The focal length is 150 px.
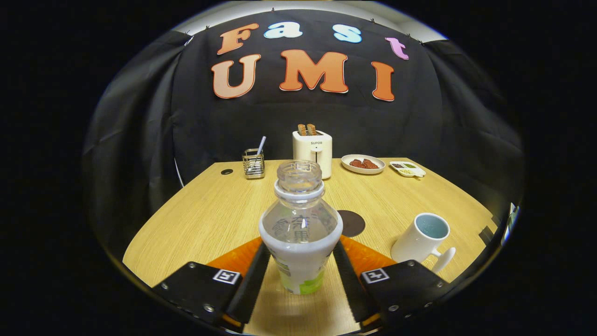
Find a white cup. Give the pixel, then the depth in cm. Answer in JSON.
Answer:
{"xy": [422, 240], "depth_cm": 14.8}

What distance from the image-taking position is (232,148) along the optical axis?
70.8 cm

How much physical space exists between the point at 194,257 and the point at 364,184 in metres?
0.515

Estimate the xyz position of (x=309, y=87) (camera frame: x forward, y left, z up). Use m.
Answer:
(0.608, -0.033, 0.462)

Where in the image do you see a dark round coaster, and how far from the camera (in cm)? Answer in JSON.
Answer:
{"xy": [352, 222], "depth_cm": 31.6}

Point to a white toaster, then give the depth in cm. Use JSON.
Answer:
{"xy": [312, 151], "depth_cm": 43.7}

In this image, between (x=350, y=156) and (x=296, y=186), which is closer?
(x=296, y=186)

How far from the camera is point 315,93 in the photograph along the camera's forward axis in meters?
0.622

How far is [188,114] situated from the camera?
23.14 inches

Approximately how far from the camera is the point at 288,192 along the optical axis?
0.091 meters

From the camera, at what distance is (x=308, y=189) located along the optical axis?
0.090 m

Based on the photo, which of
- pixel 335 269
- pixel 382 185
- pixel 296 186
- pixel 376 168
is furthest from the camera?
pixel 376 168

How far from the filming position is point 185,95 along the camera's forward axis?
0.537m

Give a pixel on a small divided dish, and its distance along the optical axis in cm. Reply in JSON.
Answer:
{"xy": [407, 169], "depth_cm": 57.3}

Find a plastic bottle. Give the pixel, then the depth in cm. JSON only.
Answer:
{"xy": [300, 233], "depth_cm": 9.3}

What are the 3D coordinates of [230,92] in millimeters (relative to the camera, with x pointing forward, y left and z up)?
(582, 348, 451)

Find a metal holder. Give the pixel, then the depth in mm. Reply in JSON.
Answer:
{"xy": [253, 163], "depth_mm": 481}

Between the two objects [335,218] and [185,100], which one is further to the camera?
[185,100]

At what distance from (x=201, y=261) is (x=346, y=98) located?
858 mm

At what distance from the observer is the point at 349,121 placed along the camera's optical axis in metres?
0.698

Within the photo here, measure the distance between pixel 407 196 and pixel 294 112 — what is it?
2.008 feet

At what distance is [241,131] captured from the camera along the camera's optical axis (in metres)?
0.674

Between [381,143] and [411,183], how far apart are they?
37.5 cm
